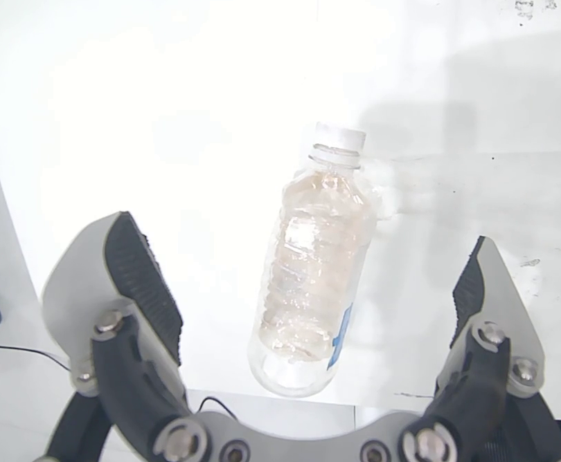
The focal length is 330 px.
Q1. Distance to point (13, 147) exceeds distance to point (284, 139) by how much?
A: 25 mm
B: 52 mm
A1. B

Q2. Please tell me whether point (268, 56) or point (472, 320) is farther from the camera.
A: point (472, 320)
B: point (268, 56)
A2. B

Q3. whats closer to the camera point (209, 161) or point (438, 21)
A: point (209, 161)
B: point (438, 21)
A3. B

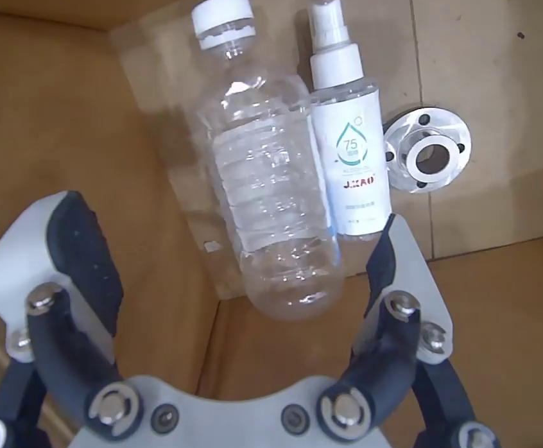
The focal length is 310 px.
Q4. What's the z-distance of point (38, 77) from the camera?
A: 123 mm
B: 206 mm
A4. A

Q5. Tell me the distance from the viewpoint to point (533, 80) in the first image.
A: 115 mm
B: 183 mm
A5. B

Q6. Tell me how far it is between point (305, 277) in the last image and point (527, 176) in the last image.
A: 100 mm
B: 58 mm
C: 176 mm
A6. C

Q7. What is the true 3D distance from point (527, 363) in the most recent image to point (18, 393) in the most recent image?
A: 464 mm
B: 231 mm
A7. B

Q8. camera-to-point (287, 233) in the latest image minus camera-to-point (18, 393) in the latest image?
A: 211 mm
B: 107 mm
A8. B

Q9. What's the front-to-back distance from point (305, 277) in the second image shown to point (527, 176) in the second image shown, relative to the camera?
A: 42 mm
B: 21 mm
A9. A

